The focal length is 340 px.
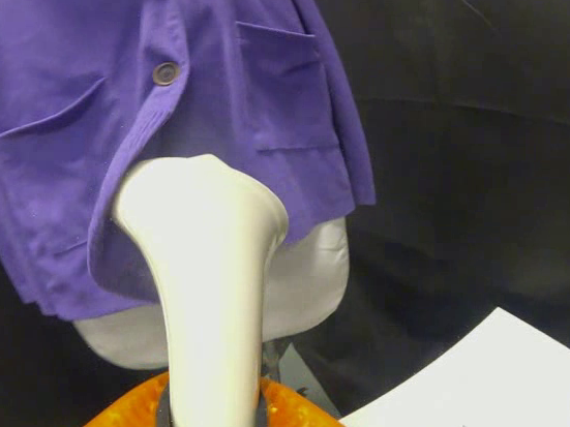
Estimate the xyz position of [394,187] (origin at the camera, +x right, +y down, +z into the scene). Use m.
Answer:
(0.272, -0.074, 0.804)

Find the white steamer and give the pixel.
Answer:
[208,311]

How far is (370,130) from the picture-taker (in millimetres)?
815

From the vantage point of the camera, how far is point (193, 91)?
262 millimetres

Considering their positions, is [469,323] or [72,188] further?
[469,323]

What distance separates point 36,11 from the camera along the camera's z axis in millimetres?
201

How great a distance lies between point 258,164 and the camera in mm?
293

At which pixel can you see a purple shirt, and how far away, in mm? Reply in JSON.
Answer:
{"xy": [160, 84], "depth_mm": 250}

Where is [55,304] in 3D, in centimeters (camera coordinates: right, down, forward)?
(-24.3, 11.3, 29.0)

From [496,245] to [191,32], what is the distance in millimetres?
671

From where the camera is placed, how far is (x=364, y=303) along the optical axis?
3.189ft

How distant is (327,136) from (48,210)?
29.2cm

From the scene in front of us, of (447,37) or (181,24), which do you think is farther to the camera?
(447,37)

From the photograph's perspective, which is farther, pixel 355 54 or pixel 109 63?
pixel 355 54

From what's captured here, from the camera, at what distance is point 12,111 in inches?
8.83

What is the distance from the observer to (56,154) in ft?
0.830

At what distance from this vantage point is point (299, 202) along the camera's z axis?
1.094ft

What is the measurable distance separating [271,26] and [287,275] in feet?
1.033

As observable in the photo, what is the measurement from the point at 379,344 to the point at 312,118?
33.30 inches
